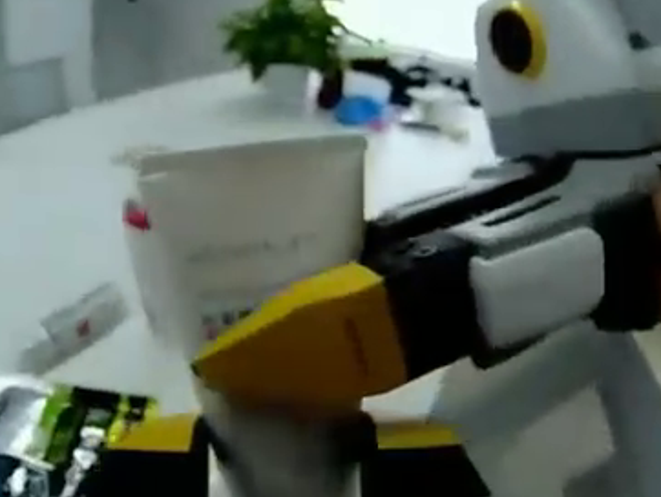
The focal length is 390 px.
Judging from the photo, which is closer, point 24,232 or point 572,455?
point 572,455

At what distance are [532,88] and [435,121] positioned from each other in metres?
0.96

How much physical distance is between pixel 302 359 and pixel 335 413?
3.3 cm

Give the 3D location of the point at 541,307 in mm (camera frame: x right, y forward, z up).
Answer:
(46, 75, -13)

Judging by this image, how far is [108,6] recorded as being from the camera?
2.42 meters

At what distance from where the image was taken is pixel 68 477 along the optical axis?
18.4 cm

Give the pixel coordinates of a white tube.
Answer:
[258,293]

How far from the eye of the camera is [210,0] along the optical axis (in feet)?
7.28

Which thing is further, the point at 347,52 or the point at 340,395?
the point at 347,52

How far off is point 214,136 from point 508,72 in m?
0.75

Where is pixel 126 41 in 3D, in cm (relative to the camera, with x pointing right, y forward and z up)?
(-162.5, 256.3, 175.1)

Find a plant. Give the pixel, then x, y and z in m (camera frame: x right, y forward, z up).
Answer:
(283,30), at (-0.103, 0.892, 0.568)

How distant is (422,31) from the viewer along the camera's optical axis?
1945 millimetres

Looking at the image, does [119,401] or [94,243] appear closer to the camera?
[119,401]

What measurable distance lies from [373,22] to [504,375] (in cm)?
222.2

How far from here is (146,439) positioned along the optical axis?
80 mm

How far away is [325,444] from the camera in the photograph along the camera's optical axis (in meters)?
0.10

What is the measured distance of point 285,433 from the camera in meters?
0.10

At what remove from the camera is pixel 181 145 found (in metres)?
0.72
